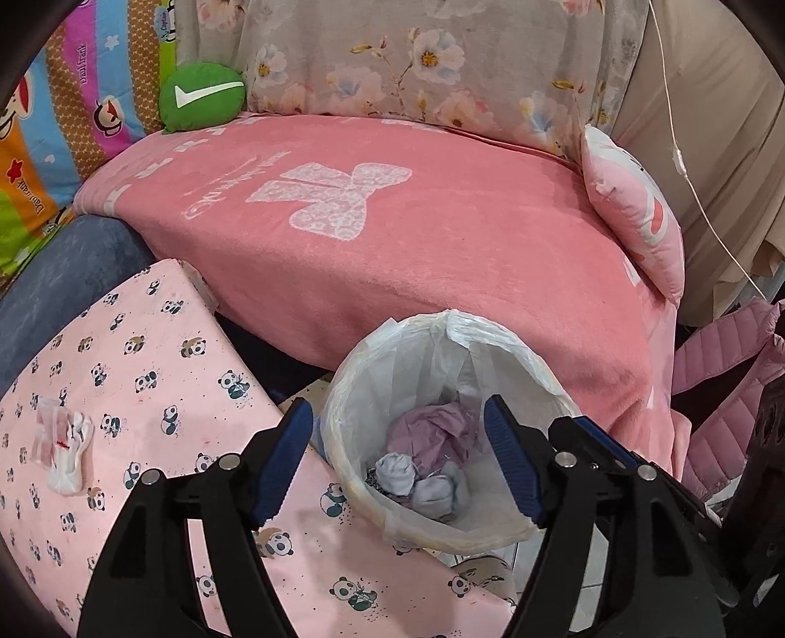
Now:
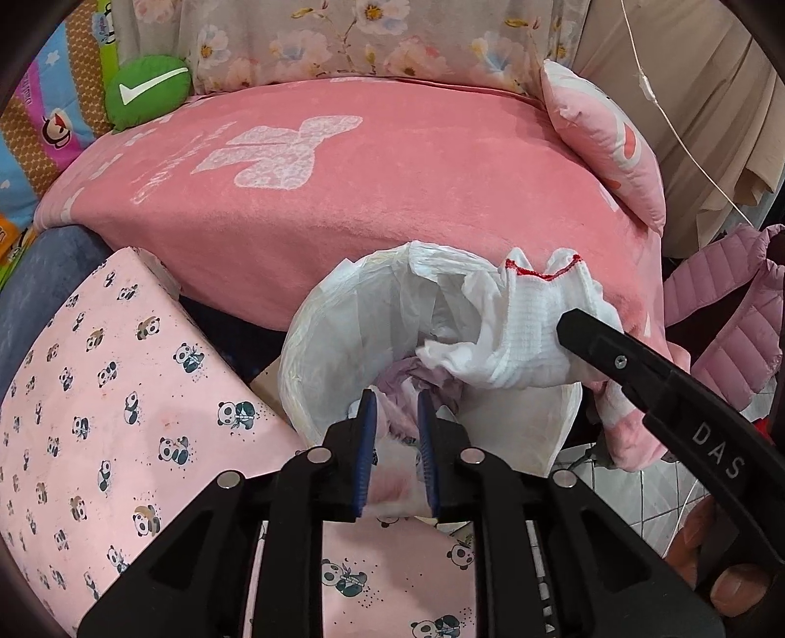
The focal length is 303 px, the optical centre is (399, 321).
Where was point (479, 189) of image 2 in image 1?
[514, 261]
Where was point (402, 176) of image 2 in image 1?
[447, 241]
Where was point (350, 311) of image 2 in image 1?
[388, 364]
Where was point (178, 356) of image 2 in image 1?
[223, 381]
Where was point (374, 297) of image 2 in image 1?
[410, 353]
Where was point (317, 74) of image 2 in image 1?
[369, 113]
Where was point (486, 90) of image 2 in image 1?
[528, 150]
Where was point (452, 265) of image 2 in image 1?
[483, 335]
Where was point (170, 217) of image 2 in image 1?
[221, 241]
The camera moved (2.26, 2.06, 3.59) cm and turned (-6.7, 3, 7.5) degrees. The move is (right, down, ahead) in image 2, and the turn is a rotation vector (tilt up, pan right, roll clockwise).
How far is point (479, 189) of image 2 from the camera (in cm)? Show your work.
Match in image 1: (514, 261)
Lens distortion: too large to triangulate
Depth ~ 34.3 cm
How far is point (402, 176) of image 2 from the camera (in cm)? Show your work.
Match in image 1: (447, 241)
Lens distortion: too large to triangulate
Depth ~ 34.2 cm
